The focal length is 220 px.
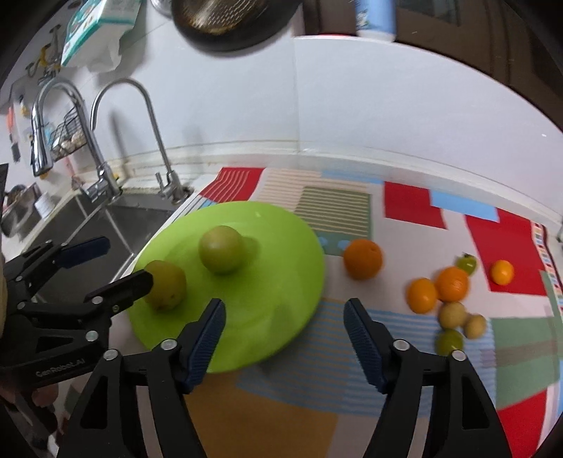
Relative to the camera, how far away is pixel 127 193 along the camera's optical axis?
44.9 cm

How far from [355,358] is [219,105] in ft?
1.386

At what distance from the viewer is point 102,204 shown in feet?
1.438

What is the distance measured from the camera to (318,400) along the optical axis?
0.435 feet

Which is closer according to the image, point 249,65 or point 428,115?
point 428,115

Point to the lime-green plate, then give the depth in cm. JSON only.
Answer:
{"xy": [282, 247], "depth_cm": 23.6}

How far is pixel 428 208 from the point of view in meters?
0.280

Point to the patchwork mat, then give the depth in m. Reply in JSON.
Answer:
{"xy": [405, 204], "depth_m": 0.289}

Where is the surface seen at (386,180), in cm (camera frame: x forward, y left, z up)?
(32.2, -17.0, 10.3)

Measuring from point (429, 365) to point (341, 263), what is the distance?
0.555 ft

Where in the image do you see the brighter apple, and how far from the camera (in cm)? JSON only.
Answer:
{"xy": [221, 249], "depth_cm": 20.4}

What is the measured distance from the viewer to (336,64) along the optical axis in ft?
0.756

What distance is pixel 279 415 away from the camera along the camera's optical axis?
126 millimetres

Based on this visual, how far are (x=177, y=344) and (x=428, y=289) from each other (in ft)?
0.643

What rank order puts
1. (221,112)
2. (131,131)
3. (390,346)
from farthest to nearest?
(131,131), (221,112), (390,346)

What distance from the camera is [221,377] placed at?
0.149 m

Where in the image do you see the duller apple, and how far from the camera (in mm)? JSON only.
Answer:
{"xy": [165, 285], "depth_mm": 171}

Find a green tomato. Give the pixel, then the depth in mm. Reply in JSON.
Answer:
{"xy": [466, 263], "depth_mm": 184}

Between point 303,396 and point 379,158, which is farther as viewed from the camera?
point 379,158

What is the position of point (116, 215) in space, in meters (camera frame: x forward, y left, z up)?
(0.395, 0.394, 0.064)

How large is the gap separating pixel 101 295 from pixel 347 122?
0.363m

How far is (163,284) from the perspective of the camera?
170mm
